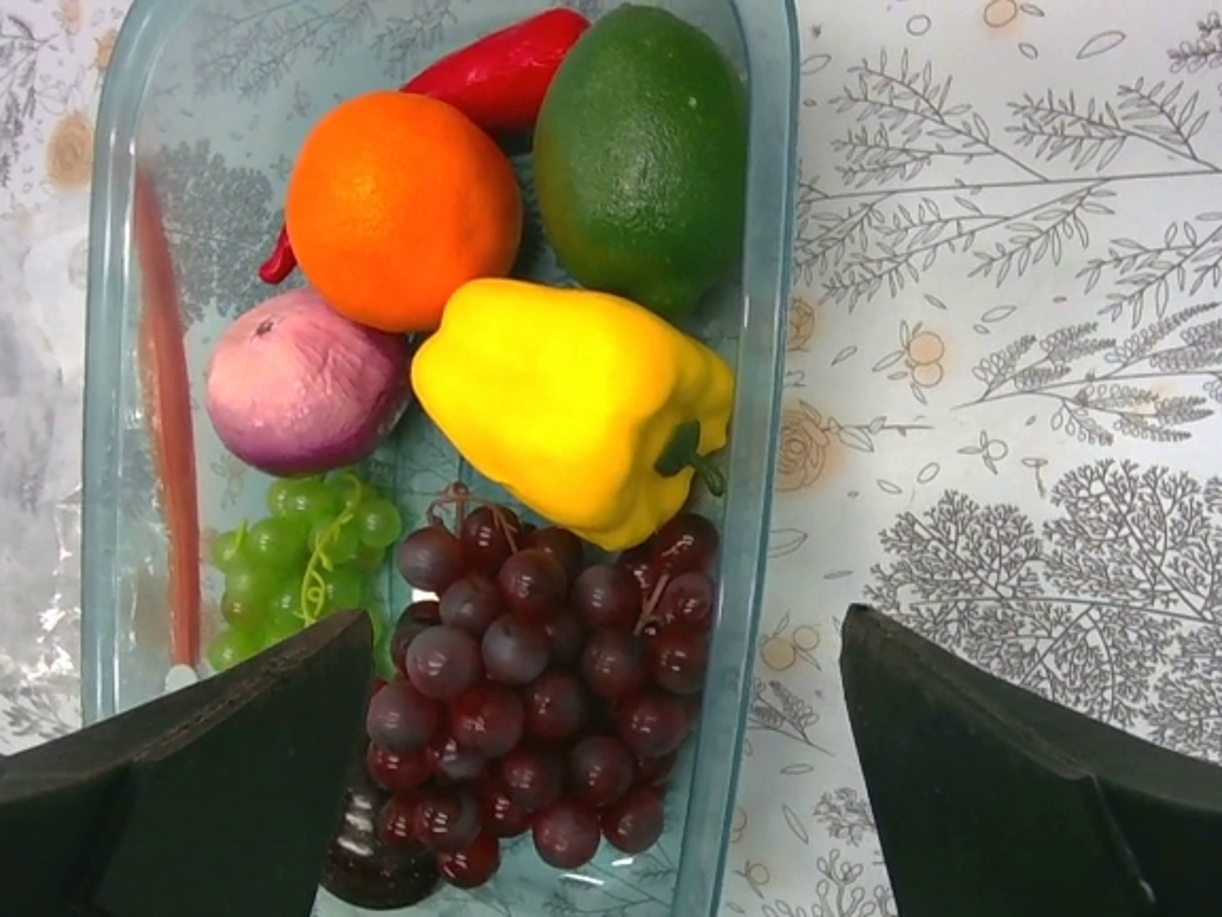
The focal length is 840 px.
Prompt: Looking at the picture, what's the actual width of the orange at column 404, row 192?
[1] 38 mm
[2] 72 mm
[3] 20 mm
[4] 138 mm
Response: [2]

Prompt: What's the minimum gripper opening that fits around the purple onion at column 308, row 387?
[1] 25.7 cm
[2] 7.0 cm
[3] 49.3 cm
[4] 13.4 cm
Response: [2]

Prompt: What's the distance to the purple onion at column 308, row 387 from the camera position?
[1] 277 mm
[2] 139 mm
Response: [1]

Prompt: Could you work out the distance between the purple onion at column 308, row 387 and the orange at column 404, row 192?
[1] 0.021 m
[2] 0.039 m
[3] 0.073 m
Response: [3]

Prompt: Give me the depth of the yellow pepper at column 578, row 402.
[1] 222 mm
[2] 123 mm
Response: [1]

